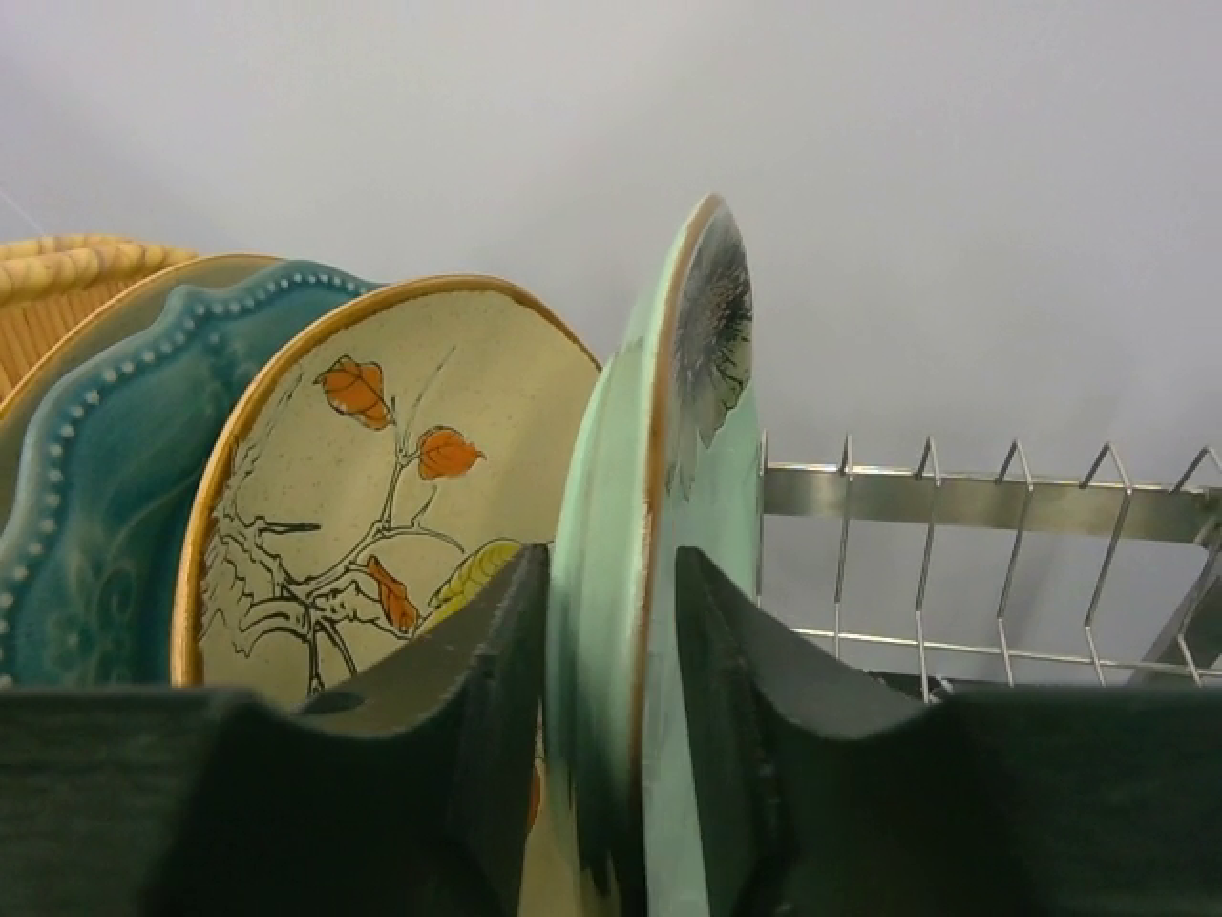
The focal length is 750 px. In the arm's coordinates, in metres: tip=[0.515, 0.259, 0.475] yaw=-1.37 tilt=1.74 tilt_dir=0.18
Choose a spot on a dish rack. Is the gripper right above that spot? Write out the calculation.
Dish rack: at (930, 497)
Going straight down, the gripper lands at: (609, 564)
Gap right in the picture ≈ 0.110 m
Gap up in the picture ≈ 0.111 m
Picture right, in the arm's axes = (cos(yaw), sin(yaw)) = (cos(-1.37), sin(-1.37)) = (0.199, -0.980)
Picture up, in the arm's axes = (-sin(yaw), cos(yaw)) = (0.980, 0.199)
Move = gap right * picture right + gap up * picture up = 0.110 * (0.199, -0.980) + 0.111 * (0.980, 0.199) = (0.131, -0.086) m
New position = tip + move = (0.515, 0.259) + (0.131, -0.086) = (0.646, 0.173) m
Length of the move = sqrt(0.131^2 + (-0.086)^2) = 0.157 m
Lined up (within 0.02 m)? 0.157 >= 0.02, so no
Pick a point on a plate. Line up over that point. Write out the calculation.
Plate: at (121, 438)
Going straight down, the gripper lands at: (609, 564)
Gap right in the picture ≈ -0.089 m
Gap up in the picture ≈ 0.010 m
Picture right, in the arm's axes = (cos(yaw), sin(yaw)) = (cos(-1.37), sin(-1.37)) = (0.199, -0.980)
Picture up, in the arm's axes = (-sin(yaw), cos(yaw)) = (0.980, 0.199)
Move = gap right * picture right + gap up * picture up = -0.089 * (0.199, -0.980) + 0.010 * (0.980, 0.199) = (-0.008, 0.089) m
New position = tip + move = (0.515, 0.259) + (-0.008, 0.089) = (0.507, 0.348) m
Length of the move = sqrt((-0.008)^2 + 0.089^2) = 0.089 m
Lined up before moving (within 0.02 m)? 0.089 >= 0.02, so no
